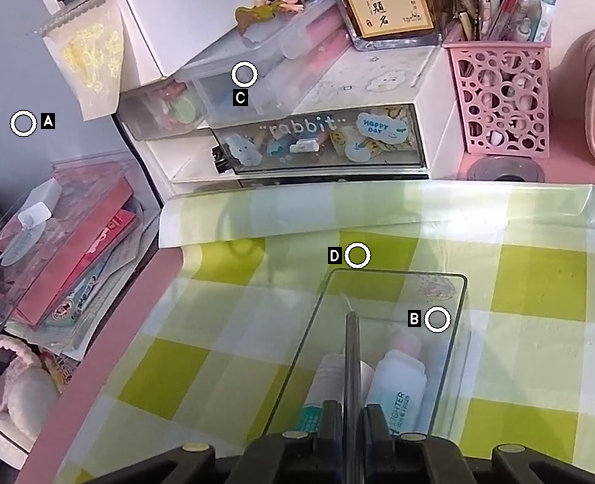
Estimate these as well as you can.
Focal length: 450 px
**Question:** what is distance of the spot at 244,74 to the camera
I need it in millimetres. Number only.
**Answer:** 252

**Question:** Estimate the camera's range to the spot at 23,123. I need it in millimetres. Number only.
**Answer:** 637

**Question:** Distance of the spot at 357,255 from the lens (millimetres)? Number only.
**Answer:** 301

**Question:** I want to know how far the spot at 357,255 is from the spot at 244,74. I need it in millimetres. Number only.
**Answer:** 137

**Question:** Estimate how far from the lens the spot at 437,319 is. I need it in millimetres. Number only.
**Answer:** 241

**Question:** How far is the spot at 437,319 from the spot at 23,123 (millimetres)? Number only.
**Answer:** 707

